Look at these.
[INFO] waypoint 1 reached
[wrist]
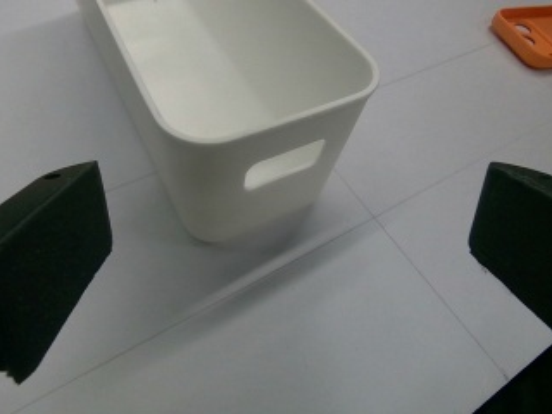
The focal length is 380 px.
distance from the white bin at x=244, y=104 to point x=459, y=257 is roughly 7 inches
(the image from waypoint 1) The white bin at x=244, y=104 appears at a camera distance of 11 inches.
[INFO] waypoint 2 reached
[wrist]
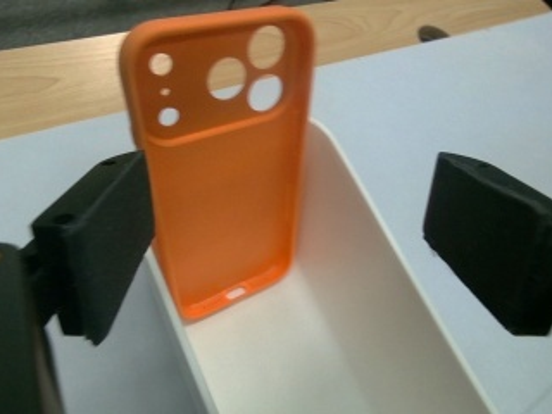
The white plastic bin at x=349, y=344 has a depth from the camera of 8 inches.
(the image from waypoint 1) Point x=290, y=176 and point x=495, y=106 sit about 9 inches from each other.
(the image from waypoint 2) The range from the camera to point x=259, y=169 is 7 inches.
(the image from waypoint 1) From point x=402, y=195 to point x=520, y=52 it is 8 inches.
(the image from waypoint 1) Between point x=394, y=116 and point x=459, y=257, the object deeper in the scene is point x=394, y=116.
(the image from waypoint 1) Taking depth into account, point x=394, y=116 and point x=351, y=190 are 3 inches apart.
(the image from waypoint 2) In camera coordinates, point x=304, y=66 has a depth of 6 inches.
